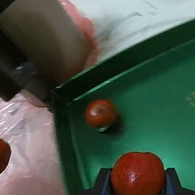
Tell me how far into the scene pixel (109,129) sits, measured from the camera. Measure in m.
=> ~0.203m
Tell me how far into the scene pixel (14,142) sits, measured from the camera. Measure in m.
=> ~0.269m
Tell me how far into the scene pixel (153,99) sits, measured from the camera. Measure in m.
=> ~0.199m
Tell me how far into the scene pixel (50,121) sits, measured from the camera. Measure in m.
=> ~0.261m
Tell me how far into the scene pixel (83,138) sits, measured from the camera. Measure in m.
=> ~0.212m
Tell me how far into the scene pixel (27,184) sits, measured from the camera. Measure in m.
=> ~0.209m
